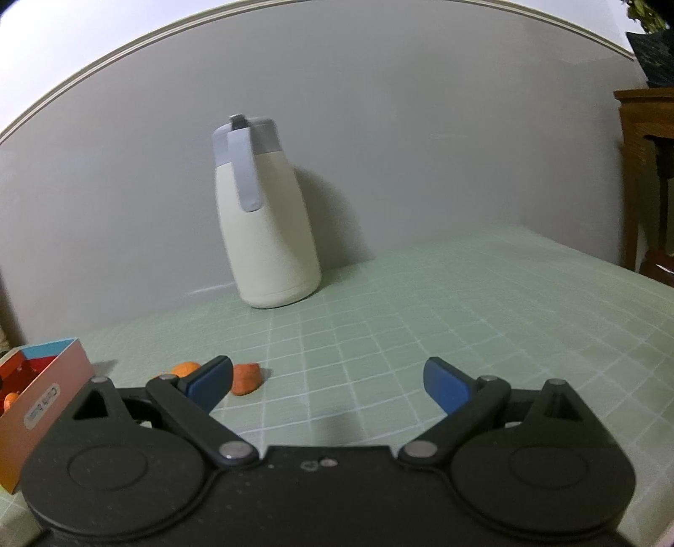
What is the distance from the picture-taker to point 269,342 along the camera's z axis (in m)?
0.35

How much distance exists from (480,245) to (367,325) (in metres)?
0.31

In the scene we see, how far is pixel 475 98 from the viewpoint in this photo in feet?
1.59

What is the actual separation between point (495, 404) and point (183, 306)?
548mm

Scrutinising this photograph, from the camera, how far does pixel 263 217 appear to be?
38.8 centimetres

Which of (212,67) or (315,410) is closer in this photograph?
(315,410)

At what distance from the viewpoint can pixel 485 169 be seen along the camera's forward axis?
530mm

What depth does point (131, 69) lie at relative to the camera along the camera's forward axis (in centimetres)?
40.4

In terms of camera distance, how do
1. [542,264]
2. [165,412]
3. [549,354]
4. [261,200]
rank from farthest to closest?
[542,264] → [261,200] → [549,354] → [165,412]

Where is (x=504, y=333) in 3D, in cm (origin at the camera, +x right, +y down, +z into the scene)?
(16.4, 4.5, 26.0)

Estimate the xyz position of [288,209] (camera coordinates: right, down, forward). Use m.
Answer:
(-0.055, -0.102, 0.405)

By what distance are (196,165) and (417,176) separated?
0.39 meters

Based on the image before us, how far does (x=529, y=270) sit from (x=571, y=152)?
452 millimetres

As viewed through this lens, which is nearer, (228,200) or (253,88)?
(228,200)

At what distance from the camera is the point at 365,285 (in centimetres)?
44.8

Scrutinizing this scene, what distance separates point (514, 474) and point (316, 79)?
574 millimetres

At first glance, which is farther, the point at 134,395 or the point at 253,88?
the point at 253,88

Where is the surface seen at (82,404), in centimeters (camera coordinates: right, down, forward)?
(-7.2, 3.4, 6.5)

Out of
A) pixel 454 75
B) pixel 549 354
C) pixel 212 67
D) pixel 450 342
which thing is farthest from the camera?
pixel 454 75

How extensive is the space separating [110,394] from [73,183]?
65.1cm

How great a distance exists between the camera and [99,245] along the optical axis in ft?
1.65

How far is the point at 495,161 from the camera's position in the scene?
527 millimetres

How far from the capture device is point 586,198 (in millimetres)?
568
